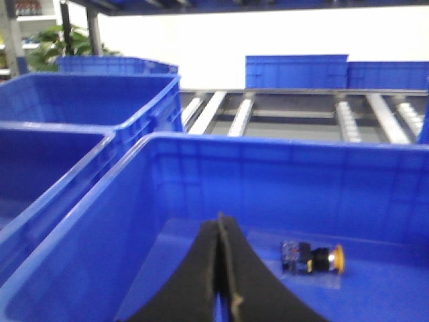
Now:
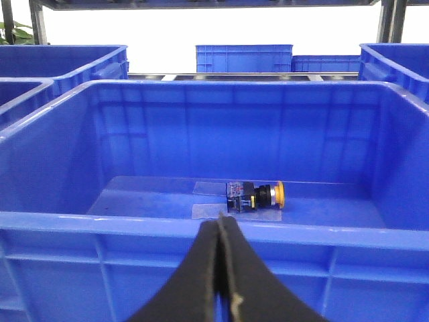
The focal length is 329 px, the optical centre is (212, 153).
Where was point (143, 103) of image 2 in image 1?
[199, 156]
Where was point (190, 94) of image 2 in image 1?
[245, 150]
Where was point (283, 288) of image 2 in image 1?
on the gripper
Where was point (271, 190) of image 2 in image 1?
[330, 255]
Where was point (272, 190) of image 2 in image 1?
[330, 255]
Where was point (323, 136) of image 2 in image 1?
[388, 198]
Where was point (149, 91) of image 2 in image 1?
[205, 145]
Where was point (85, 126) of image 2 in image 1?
[143, 181]
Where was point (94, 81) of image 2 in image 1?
[152, 134]
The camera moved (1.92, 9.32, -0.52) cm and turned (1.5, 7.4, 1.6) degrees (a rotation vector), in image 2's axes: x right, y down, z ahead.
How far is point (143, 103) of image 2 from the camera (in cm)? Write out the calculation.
In image 1: (199, 156)
Lens distortion: small
Without the rotation = (199, 156) rotated by (-1.5, -7.4, -1.6) degrees = (156, 166)
Disparity in y = 166 - 103 = 63 px
Pixels from centre = 166 - 153 = 13 px
Depth = (focal length * move down - pixels from centre * move ahead) / disparity = (329 * 9.32 - 13 * (-0.52)) / 63 = (3066.28 - (-6.76)) / 63 = 3073.04 / 63 = 48.8 cm
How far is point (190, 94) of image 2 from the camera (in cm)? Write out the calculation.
In image 1: (245, 150)
Lens distortion: small
Without the rotation = (245, 150) rotated by (-1.5, -7.4, -1.6) degrees = (202, 158)
Disparity in y = 158 - 94 = 64 px
Pixels from centre = 158 - 153 = 5 px
Depth = (focal length * move down - pixels from centre * move ahead) / disparity = (329 * 9.32 - 5 * (-0.52)) / 64 = (3066.28 - (-2.6)) / 64 = 3068.88 / 64 = 48.0 cm
